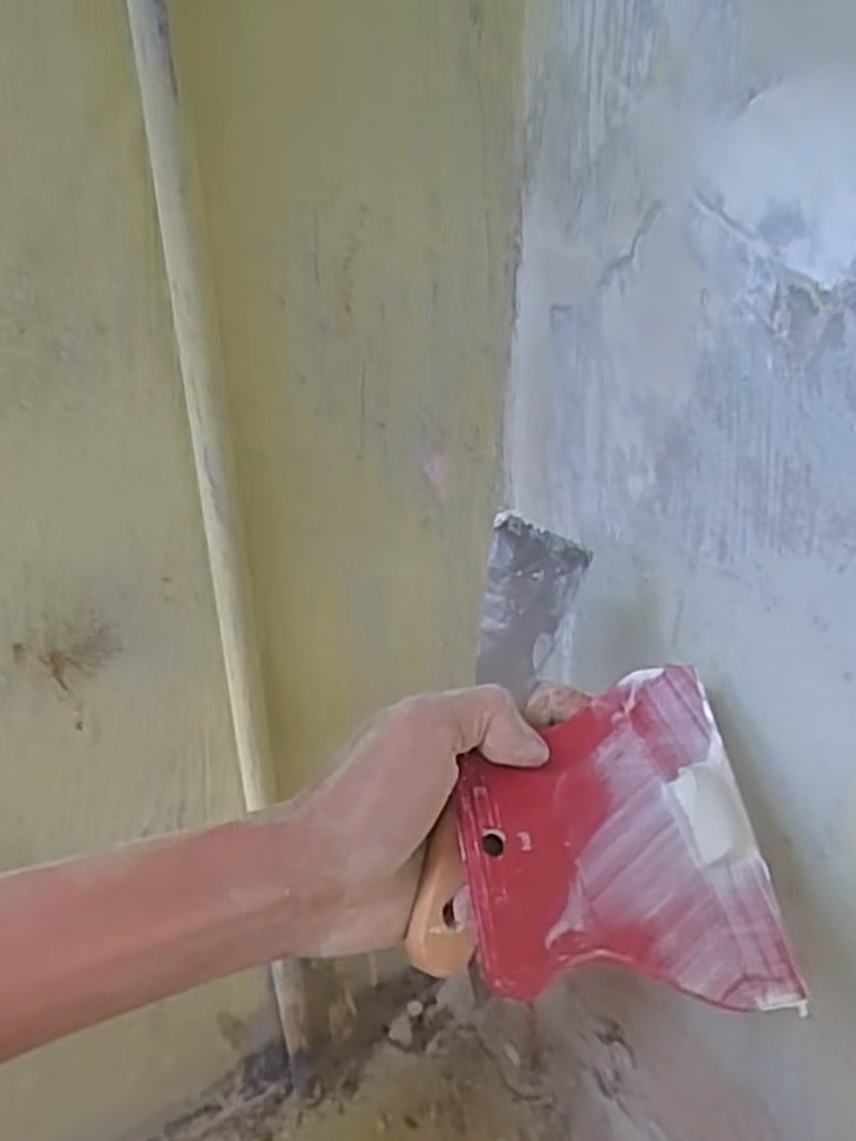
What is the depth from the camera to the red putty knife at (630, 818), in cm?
31.3
